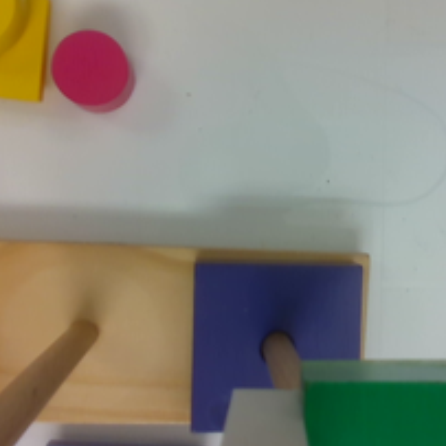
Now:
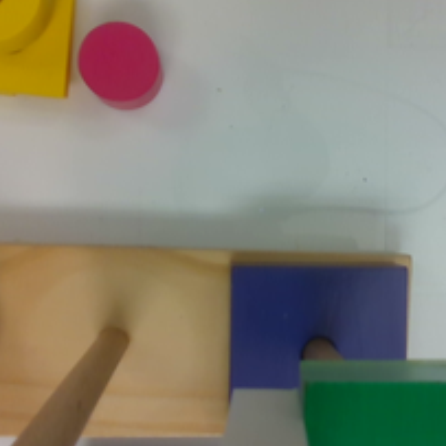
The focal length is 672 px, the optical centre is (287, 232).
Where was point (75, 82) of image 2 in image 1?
[49, 87]
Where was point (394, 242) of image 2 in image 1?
[353, 242]
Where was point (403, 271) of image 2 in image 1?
[359, 269]
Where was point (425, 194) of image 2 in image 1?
[385, 196]
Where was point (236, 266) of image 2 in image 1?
[200, 264]
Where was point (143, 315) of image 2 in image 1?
[112, 308]
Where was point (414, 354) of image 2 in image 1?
[372, 351]
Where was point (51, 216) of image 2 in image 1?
[27, 213]
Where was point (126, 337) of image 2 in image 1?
[96, 329]
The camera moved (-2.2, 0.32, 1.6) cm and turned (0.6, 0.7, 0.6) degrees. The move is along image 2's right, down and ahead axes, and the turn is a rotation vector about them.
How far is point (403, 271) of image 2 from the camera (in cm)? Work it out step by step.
Same point in image 1: (359, 269)
Lens distortion: small
Without the rotation = (359, 269) rotated by (-0.6, -0.7, -0.6) degrees = (351, 275)
Parallax in x = 351 - 403 = -52 px
Pixels from centre = 351 - 287 = 64 px
Depth = (focal length * move right - pixels from centre * move ahead) / parallax = (672 * (-2.2) - 64 * 1.6) / (-52) = (-1478.4 - 102.4) / (-52) = -1580.8 / (-52) = 30.4 cm
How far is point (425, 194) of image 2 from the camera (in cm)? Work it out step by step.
Same point in image 1: (385, 196)
Lens distortion: small
Without the rotation = (385, 196) rotated by (-0.6, -0.7, -0.6) degrees = (376, 202)
Parallax in x = 376 - 425 = -49 px
Pixels from centre = 376 - 287 = 89 px
Depth = (focal length * move right - pixels from centre * move ahead) / parallax = (672 * (-2.2) - 89 * 1.6) / (-49) = (-1478.4 - 142.4) / (-49) = -1620.8 / (-49) = 33.1 cm
